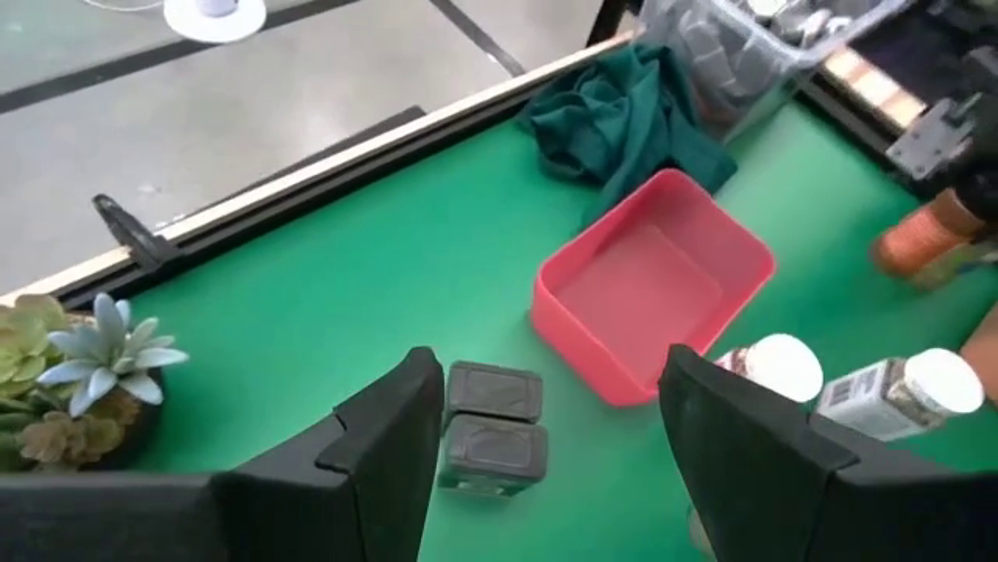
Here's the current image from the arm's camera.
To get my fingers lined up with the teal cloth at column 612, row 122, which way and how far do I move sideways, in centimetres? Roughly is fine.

9 cm right

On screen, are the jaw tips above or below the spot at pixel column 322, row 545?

above

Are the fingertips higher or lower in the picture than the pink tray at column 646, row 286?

lower

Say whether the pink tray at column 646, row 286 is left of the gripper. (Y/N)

N

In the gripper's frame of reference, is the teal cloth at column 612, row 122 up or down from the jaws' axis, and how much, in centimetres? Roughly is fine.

4 cm up

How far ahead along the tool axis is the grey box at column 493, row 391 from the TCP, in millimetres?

167 mm

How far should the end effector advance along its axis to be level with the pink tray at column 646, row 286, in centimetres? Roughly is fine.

34 cm

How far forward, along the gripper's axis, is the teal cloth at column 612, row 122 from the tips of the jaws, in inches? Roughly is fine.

15 in

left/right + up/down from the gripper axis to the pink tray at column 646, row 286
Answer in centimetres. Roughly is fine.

12 cm right, then 10 cm down

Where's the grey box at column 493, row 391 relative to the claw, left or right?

left

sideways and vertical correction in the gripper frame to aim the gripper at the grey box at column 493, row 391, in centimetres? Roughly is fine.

2 cm left, then 11 cm down

